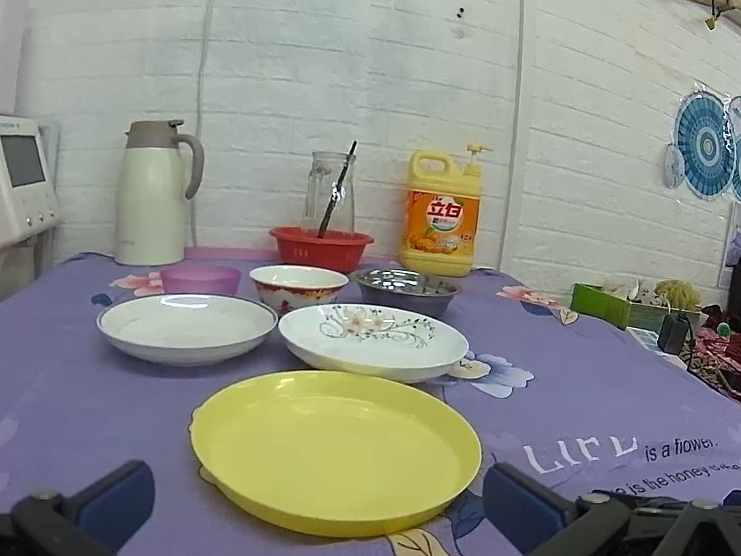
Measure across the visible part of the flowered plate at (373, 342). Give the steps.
True size ≈ 17.7 cm
Edge pixels: (277, 325), (465, 356)
Size in the image = √((465 - 277)² + (356 - 325)²) = 191 px
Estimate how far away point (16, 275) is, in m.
0.84
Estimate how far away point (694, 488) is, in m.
0.29
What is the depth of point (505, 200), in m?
1.06
